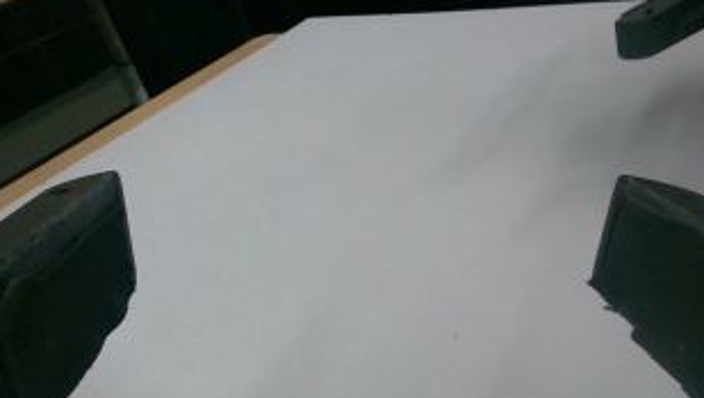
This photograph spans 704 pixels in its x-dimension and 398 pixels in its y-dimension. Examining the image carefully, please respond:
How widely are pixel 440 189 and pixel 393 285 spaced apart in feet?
0.265

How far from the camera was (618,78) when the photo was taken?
36.8 centimetres

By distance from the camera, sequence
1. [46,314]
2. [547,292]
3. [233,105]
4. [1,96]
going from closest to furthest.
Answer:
1. [46,314]
2. [547,292]
3. [233,105]
4. [1,96]

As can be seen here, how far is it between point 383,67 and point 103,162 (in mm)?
273

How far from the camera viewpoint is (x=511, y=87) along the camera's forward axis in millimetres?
390

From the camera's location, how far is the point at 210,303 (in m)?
0.257

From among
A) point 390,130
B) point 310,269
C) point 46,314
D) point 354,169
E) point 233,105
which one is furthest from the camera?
point 233,105

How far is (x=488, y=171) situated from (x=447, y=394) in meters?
0.154

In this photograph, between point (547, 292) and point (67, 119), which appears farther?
point (67, 119)

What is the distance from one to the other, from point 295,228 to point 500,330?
0.443 feet

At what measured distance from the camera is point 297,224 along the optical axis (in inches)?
11.80

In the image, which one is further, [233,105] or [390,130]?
[233,105]

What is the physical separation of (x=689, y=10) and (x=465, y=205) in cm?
13.1

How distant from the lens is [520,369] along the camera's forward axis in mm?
192

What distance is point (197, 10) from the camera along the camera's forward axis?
236.6cm

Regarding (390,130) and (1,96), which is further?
(1,96)

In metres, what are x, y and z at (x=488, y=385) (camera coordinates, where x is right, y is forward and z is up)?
(0.052, 0.189, -0.072)

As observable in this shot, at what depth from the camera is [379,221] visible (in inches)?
11.24

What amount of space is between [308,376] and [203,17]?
98.41 inches

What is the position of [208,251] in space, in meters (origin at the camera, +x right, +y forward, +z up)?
(-0.087, 0.294, -0.032)

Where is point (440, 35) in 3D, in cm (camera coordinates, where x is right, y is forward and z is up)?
(9.0, 51.7, 16.8)

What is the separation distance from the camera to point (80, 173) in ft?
1.389

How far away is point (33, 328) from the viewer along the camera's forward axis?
6.3cm
